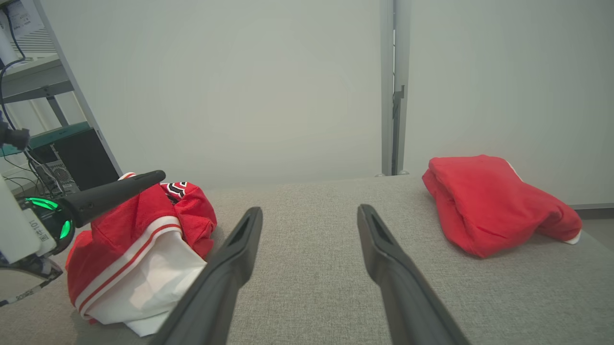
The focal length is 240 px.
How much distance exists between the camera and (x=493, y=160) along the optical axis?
34.2 cm

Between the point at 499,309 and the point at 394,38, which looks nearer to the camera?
the point at 499,309

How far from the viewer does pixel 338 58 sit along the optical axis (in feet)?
2.047

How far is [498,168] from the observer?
0.316m

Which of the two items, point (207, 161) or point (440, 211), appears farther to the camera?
point (207, 161)

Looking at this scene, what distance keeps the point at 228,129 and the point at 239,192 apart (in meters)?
0.353

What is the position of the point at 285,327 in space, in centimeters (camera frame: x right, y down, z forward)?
(-2.0, 12.1, 21.1)

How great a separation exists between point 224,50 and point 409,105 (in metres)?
0.532

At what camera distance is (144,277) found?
225 millimetres

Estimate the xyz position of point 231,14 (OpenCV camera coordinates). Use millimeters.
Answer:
(-196, -459, 599)

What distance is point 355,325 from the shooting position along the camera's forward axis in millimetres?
205

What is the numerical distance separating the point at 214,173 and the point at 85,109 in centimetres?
46.0

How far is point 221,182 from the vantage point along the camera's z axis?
33.23 inches

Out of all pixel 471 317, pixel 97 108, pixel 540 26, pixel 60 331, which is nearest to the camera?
pixel 471 317

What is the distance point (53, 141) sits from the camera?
3.830ft

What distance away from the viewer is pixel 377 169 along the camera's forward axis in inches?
29.90

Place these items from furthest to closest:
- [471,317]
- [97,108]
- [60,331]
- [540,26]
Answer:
[97,108] → [540,26] → [60,331] → [471,317]

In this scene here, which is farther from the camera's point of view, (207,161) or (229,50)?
(207,161)

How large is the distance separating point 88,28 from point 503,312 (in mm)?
1079

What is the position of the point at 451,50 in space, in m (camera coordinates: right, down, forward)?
(0.362, -0.358, 0.585)

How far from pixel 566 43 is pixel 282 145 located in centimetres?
77.2

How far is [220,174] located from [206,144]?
10.8cm

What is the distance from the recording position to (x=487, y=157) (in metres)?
0.348
